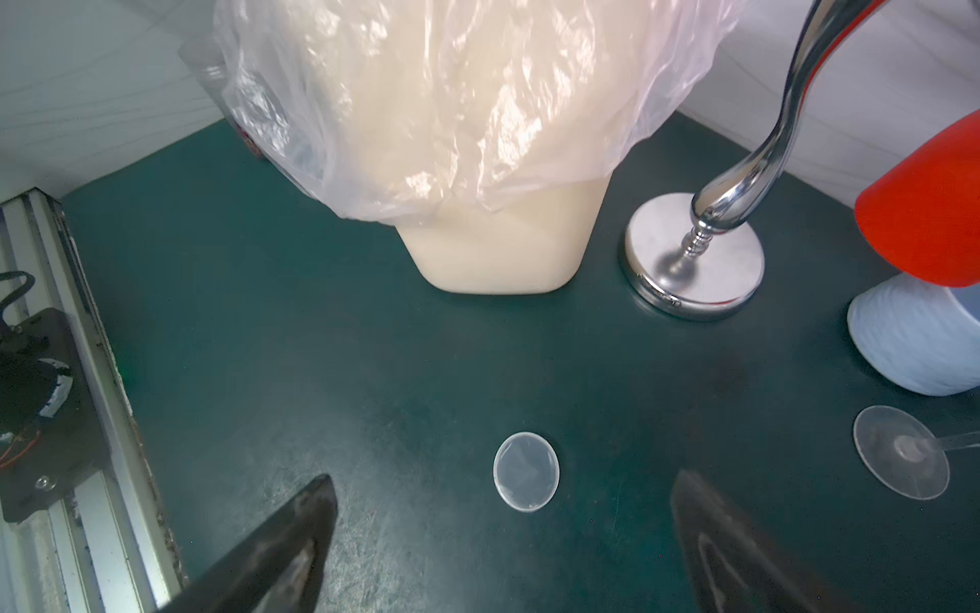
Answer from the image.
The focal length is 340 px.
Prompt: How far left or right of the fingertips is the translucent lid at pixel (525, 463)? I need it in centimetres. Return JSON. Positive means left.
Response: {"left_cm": -1.9}

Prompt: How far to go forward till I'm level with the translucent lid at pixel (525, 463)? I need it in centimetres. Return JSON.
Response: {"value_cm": 14.6}

